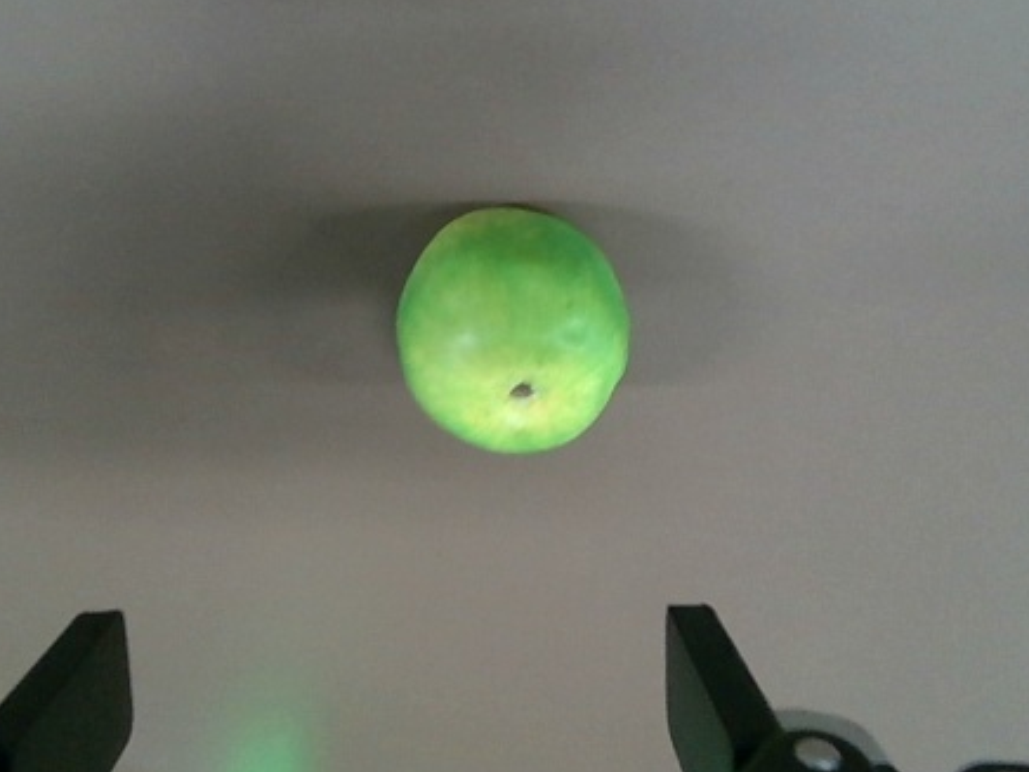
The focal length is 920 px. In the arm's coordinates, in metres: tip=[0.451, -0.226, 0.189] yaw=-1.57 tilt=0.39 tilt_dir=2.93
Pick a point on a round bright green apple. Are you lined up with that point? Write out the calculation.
Round bright green apple: at (513, 324)
Going straight down, the gripper lands at: (460, 247)
Error right in the image ≈ 0.018 m
Error up in the image ≈ -0.014 m
Image right, in the arm's axes = (cos(yaw), sin(yaw)) = (cos(-1.57), sin(-1.57)) = (0.001, -1.000)
Image up, in the arm's axes = (-sin(yaw), cos(yaw)) = (1.000, 0.001)
Move = error right · image right + error up · image up = 0.018 · (0.001, -1.000) + (-0.014) · (1.000, 0.001) = (-0.014, -0.018) m
New position = tip + move = (0.451, -0.226) + (-0.014, -0.018) = (0.437, -0.244) m
Length of the move = √((-0.014)² + (-0.018)²) = 0.023 m
Lined up (within 0.02 m)? 0.023 ≥ 0.02, so no
